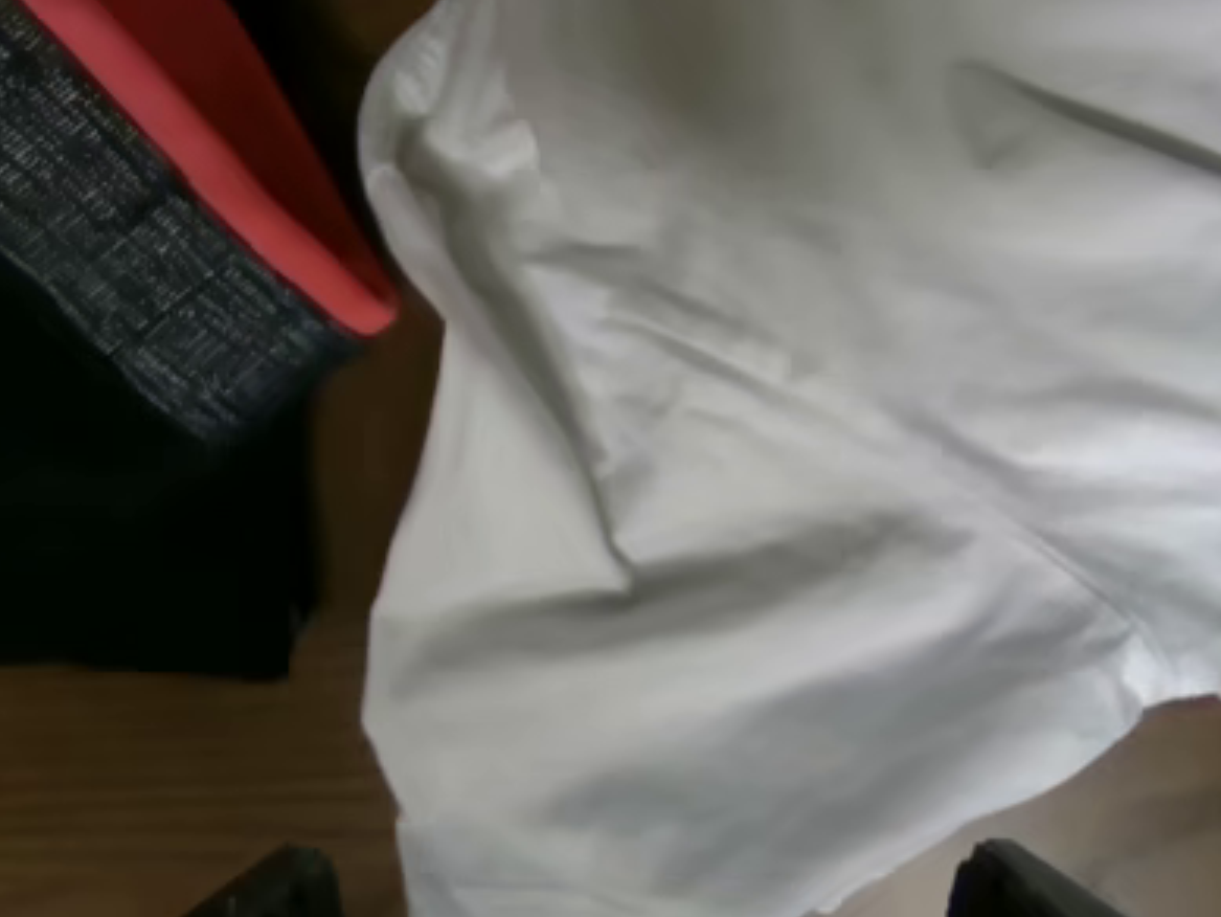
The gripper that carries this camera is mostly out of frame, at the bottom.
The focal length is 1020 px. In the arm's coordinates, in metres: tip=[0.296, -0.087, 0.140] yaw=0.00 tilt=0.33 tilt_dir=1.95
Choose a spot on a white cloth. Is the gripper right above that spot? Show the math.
White cloth: pixel (1040, 387)
Going straight down, the gripper lands at: (724, 580)
Gap right in the picture ≈ 0.069 m
Gap up in the picture ≈ 0.046 m
Picture right, in the arm's axes = (cos(yaw), sin(yaw)) = (cos(0.00), sin(0.00)) = (1.000, 0.000)
Picture up, in the arm's axes = (-sin(yaw), cos(yaw)) = (0.000, 1.000)
Move = gap right · picture right + gap up · picture up = 0.069 · (1.000, 0.000) + 0.046 · (0.000, 1.000) = (0.069, 0.046) m
Target = tip + move = (0.296, -0.087) + (0.069, 0.046) = (0.365, -0.041) m
Length of the move = √(0.069² + 0.046²) = 0.083 m
Lined up (within 0.02 m)? 0.083 ≥ 0.02, so no
